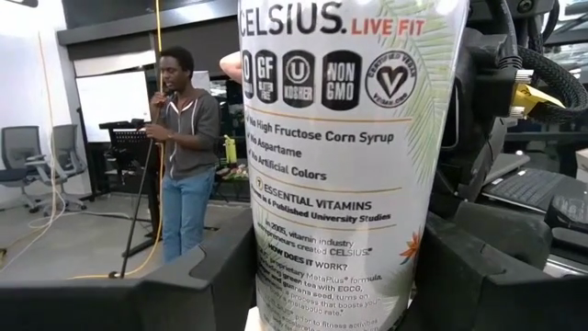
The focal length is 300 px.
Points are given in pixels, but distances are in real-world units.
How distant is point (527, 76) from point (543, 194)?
38.11 inches

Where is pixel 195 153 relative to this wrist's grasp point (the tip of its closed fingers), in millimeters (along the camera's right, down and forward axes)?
(-629, -112, 1701)

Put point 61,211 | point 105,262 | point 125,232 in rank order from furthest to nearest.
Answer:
point 61,211, point 125,232, point 105,262

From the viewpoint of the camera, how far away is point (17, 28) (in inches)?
143.16

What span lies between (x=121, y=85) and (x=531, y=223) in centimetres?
429.2

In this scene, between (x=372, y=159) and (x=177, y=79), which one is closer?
(x=372, y=159)

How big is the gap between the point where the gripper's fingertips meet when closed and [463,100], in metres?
0.078

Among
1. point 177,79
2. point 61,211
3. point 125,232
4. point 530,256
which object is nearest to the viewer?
point 530,256

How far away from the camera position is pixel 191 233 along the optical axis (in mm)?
1889

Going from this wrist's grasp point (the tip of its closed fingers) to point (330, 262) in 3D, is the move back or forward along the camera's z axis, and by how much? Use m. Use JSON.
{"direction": "back", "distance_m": 0.035}

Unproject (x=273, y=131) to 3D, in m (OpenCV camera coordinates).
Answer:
(-0.005, -0.008, 0.069)

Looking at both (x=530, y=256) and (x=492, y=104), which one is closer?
(x=530, y=256)

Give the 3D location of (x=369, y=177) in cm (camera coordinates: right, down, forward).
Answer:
(1.6, 0.2, 6.6)

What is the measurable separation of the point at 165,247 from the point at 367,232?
213.6 cm

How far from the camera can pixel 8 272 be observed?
2.380 metres

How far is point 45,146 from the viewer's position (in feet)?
12.466

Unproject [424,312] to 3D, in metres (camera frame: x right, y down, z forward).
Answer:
(0.035, 0.039, 0.080)

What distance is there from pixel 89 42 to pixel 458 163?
4.903m

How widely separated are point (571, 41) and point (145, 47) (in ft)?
15.383

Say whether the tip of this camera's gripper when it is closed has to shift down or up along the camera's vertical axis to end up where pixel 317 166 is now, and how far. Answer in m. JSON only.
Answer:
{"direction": "up", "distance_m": 0.019}

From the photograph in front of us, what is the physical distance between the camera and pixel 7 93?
360.1cm

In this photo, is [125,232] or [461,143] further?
[125,232]

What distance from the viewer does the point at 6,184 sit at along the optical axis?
3696 millimetres

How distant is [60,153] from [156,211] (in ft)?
6.813

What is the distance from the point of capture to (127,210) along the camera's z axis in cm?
364.3

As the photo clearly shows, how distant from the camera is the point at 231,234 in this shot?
3.21 inches

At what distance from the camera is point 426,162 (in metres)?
0.071
